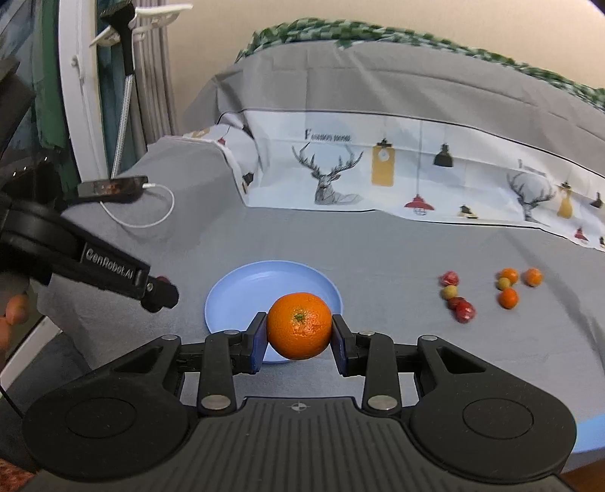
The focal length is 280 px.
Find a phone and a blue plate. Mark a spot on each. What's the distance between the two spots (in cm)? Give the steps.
Phone: at (124, 190), depth: about 38.2 cm
Blue plate: at (248, 289), depth: about 44.4 cm
Gap across the image: about 25.3 cm
Depth gap = 44.4 - 38.2 = 6.2 cm
Total distance = sqrt(gap across the image^2 + depth gap^2) = sqrt(25.3^2 + 6.2^2) = 26.0 cm
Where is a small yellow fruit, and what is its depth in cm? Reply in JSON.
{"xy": [450, 291], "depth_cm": 42.3}
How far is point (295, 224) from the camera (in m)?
0.625
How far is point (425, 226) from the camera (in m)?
0.608
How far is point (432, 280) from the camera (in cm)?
46.7
